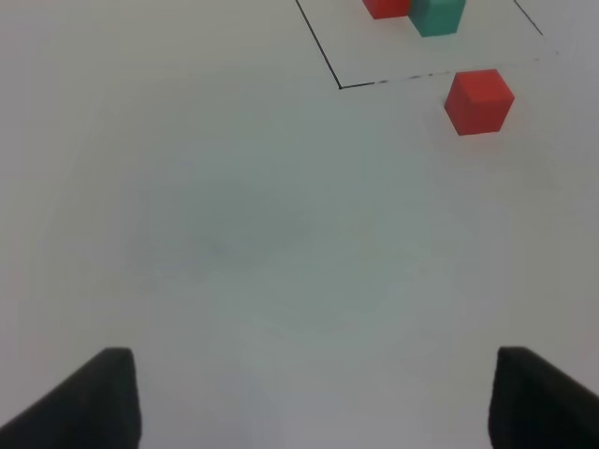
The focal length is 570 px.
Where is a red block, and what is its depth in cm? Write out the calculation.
Position in the image: (479, 102)
Endpoints: (444, 105), (513, 99)
Apparent size = sqrt((513 - 444)^2 + (105 - 99)^2) = 69 px
True size ≈ 6.0 cm
Distance = focal length * true size / apparent size = 570 * 6.0 / 69 = 49.6 cm
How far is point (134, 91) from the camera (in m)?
0.528
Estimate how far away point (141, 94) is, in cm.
52.6
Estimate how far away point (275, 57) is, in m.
0.565
